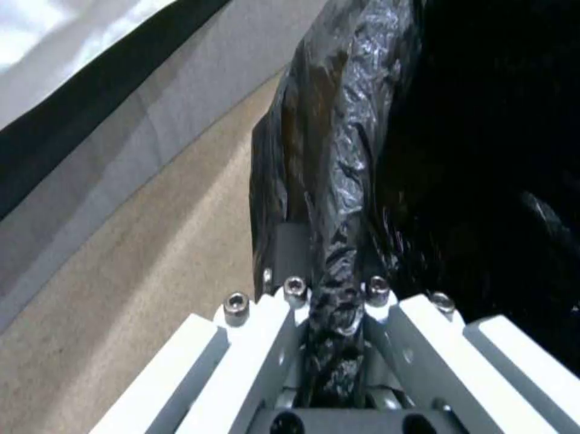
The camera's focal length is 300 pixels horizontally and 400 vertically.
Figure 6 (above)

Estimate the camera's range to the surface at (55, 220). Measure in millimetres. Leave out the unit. 453
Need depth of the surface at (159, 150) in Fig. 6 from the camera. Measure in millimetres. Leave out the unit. 559
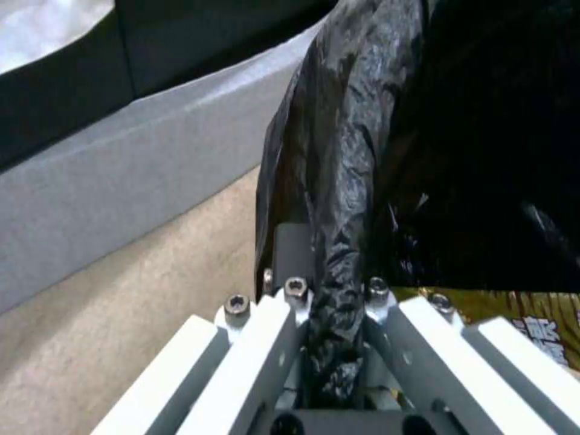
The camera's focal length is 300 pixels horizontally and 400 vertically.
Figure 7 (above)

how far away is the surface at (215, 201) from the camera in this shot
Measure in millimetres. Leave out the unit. 614
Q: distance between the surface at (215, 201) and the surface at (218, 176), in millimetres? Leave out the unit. 40
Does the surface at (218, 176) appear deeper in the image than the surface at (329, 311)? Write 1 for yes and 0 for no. 1
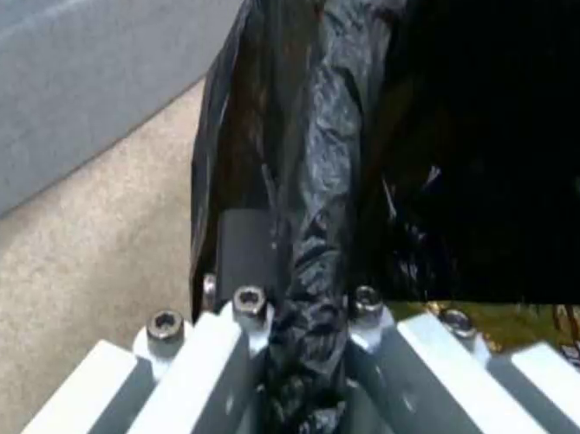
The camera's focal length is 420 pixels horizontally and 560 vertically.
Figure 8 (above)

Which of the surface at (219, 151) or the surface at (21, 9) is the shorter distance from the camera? surface at (219, 151)
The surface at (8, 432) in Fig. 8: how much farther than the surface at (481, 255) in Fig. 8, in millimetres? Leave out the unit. 84
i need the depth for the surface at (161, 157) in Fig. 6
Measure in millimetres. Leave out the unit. 571
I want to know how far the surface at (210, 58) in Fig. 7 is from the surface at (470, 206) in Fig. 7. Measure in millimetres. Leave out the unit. 437
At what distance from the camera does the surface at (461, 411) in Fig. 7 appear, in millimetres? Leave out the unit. 64
